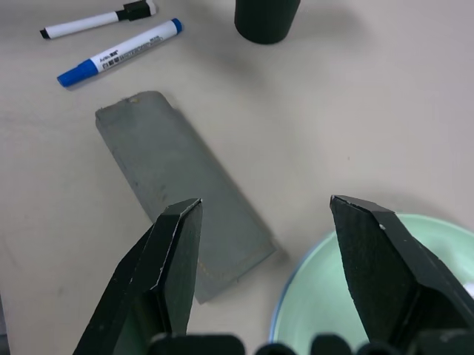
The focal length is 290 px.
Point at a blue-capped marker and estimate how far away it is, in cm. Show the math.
Position in the image: (132, 47)
Endpoints: (59, 82), (181, 24)
Span in pixels = √((181 - 59)² + (82 - 24)²) = 135 px
Physical span ≈ 12.1 cm
Distance from the camera = focal length × physical span / span in pixels = 290 × 12.1 / 135 = 26.0 cm
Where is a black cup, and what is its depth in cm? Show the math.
Position in the image: (264, 21)
Endpoints: (235, 22), (292, 22)
Span in pixels = 292 - 235 = 57 px
Physical span ≈ 5.3 cm
Distance from the camera = focal length × physical span / span in pixels = 290 × 5.3 / 57 = 27.0 cm
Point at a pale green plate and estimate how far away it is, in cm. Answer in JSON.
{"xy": [315, 306], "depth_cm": 19.1}
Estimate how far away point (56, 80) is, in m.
0.244
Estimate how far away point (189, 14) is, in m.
0.286
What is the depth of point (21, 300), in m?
0.176
